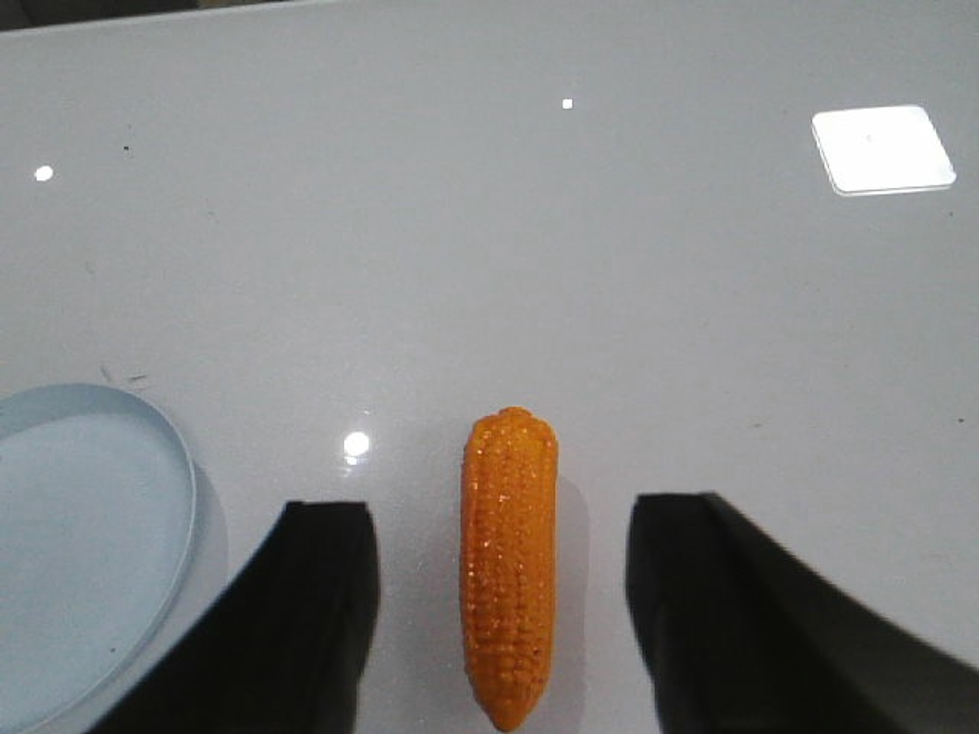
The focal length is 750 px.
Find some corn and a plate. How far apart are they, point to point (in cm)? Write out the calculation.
Corn: at (508, 565), depth ≈ 32.0 cm
Plate: at (97, 470), depth ≈ 41.3 cm
Gap in the image plane ≈ 22.2 cm
Depth gap = 41.3 − 32.0 = 9.3 cm
Distance = √(gap in the image plane² + depth gap²) = √(22.2² + 9.3²) = 24.1 cm
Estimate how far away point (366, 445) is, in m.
0.406
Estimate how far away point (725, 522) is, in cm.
10.3
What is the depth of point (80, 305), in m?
0.485
